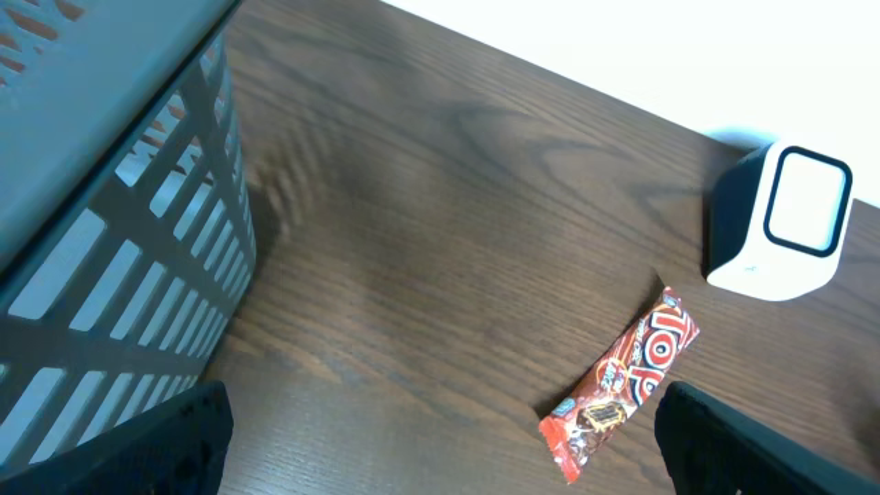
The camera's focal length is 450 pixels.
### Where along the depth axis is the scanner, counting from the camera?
36.4 centimetres.

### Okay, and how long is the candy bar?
16.3 centimetres.

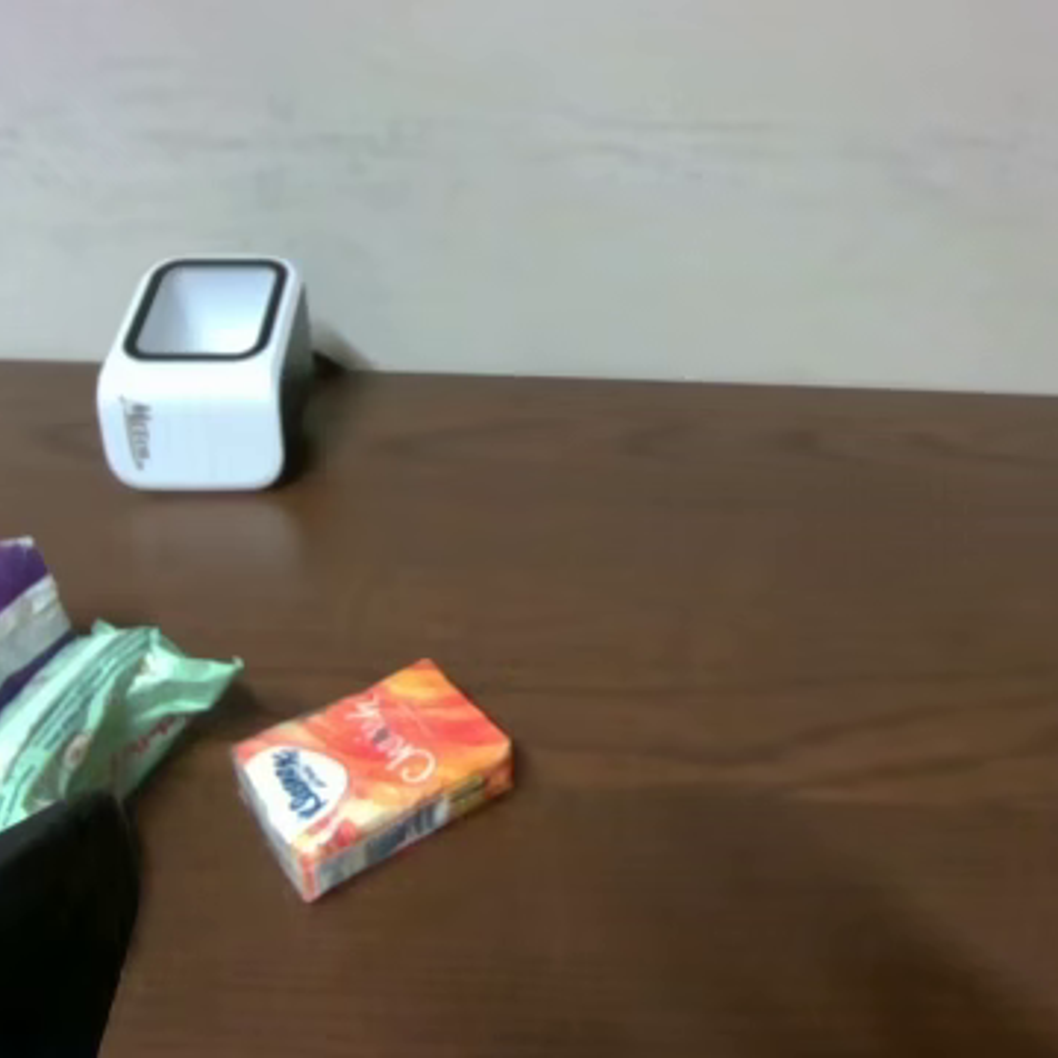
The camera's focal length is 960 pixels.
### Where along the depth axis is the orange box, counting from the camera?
28.7 centimetres.

